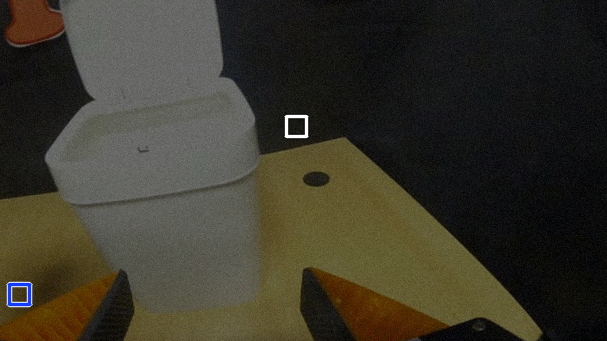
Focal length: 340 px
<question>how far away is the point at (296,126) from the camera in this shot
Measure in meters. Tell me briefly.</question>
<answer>The point at (296,126) sits 0.734 m from the camera.</answer>
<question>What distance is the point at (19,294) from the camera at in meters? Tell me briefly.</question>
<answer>Relative to the camera, the point at (19,294) sits at a depth of 0.365 m.</answer>
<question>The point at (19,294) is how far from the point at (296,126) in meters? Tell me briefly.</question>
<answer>The distance from the point at (296,126) to the point at (19,294) is 0.674 m.</answer>
